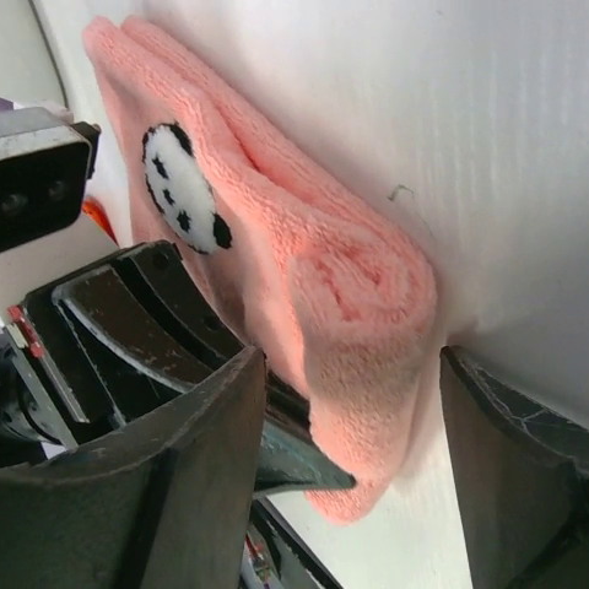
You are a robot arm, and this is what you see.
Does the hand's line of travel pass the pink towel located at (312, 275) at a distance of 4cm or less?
Yes

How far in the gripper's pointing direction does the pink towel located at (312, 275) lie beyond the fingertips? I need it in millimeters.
12mm

